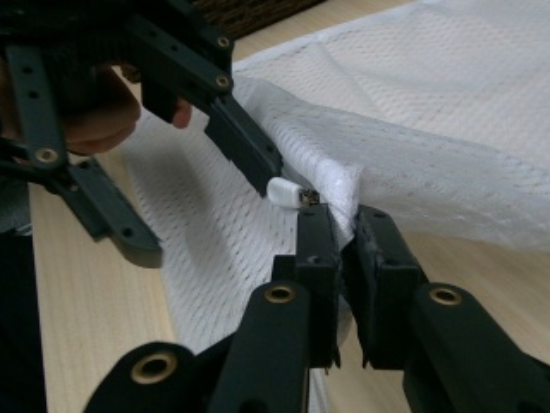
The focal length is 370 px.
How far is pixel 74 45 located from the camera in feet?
0.509

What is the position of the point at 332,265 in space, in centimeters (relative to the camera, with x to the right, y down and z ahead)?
(1.1, 1.2, 7.2)

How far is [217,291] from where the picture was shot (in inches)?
7.31

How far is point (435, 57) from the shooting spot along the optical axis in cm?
26.7

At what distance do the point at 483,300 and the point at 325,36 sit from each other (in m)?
0.262

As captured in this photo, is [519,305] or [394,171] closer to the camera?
[394,171]

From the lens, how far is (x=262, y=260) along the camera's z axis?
186mm

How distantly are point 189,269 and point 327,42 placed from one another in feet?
0.755

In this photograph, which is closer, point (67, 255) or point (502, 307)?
point (502, 307)

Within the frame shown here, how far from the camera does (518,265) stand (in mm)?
156

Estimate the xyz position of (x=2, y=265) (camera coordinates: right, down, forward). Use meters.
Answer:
(-0.242, 0.053, 0.351)

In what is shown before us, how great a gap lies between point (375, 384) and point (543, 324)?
71 millimetres

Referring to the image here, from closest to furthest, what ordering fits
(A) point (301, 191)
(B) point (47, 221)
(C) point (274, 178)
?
(A) point (301, 191) < (C) point (274, 178) < (B) point (47, 221)

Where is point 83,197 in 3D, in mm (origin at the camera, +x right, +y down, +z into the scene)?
(-64, -3, 129)

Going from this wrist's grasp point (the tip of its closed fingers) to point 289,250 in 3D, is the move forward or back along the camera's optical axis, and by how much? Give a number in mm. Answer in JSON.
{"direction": "forward", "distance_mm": 67}

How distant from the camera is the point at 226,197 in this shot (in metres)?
0.225

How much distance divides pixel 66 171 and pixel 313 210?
0.290 feet

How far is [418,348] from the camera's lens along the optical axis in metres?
0.065

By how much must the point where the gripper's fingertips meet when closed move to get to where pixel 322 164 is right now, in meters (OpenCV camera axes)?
(-0.003, -0.019, 0.001)

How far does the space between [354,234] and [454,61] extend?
22.8cm

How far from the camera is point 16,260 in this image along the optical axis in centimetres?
35.4

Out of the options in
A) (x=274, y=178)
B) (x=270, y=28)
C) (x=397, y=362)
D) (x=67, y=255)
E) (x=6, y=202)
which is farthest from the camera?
(x=6, y=202)

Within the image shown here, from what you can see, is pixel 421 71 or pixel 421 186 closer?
pixel 421 186

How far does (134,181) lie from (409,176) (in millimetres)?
197

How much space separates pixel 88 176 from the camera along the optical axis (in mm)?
131

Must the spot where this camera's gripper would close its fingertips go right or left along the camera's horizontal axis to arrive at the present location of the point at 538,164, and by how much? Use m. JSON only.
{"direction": "right", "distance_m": 0.121}

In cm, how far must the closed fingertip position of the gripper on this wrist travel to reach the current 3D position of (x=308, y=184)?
1.9
